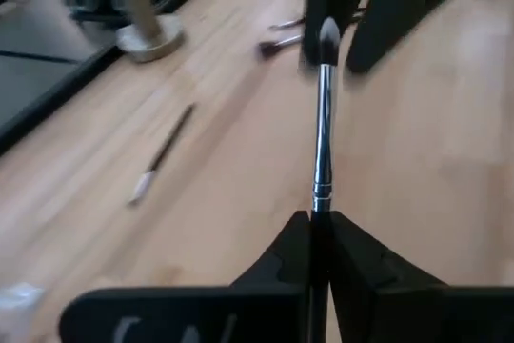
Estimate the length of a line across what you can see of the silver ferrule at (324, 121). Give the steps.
Real size: about 4.6 cm
Edges: (321, 212), (327, 65)
Apparent size = sqrt((327 - 321)^2 + (212 - 65)^2) = 147 px
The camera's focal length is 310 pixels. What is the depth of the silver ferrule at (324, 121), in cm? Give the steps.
Depth = focal length * real size / apparent size = 310 * 4.6 / 147 = 9.7 cm
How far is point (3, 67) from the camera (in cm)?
263.5
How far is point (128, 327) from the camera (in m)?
0.035
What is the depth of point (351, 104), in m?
0.310
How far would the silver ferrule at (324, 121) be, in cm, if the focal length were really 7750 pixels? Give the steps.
Depth = focal length * real size / apparent size = 7750 * 4.6 / 147 = 242.5 cm
